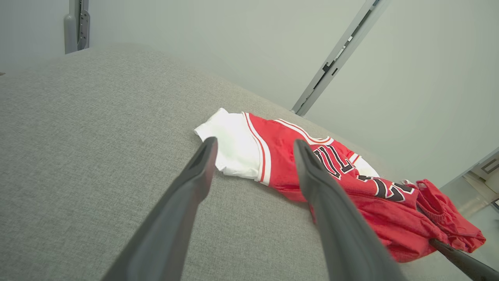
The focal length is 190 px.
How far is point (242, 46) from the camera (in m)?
0.802
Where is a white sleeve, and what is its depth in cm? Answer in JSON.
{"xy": [226, 126], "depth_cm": 28.4}
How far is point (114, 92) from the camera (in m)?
0.278
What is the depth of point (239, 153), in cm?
26.7
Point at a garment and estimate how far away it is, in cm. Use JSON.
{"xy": [255, 157], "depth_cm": 26.8}
